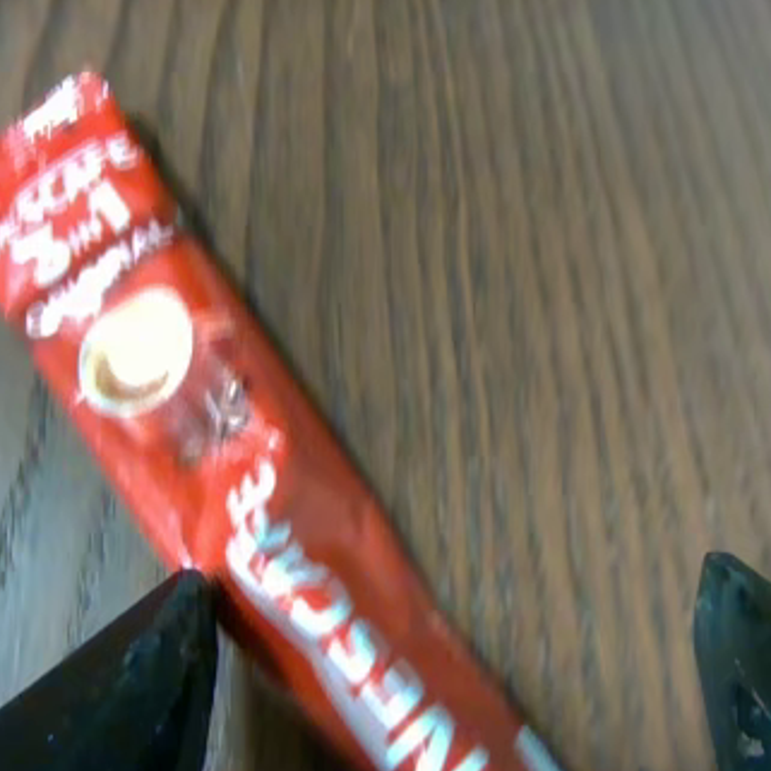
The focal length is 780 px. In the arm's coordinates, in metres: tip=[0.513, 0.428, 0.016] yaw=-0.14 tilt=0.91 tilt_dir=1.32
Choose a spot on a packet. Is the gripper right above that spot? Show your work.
Packet: pixel (258, 510)
Going straight down, the gripper lands at: (429, 641)
Offset right in the picture ≈ -0.023 m
Offset up in the picture ≈ 0.015 m
Picture right, in the arm's axes = (cos(yaw), sin(yaw)) = (cos(-0.14), sin(-0.14)) = (0.990, -0.140)
Picture up, in the arm's axes = (-sin(yaw), cos(yaw)) = (0.140, 0.990)
Move = offset right · picture right + offset up · picture up = -0.023 · (0.990, -0.140) + 0.015 · (0.140, 0.990) = (-0.021, 0.018) m
Goal = tip + move = (0.513, 0.428) + (-0.021, 0.018) = (0.492, 0.446) m
Length of the move = √((-0.021)² + 0.018²) = 0.028 m
Lined up (within 0.02 m)? 0.028 ≥ 0.02, so no
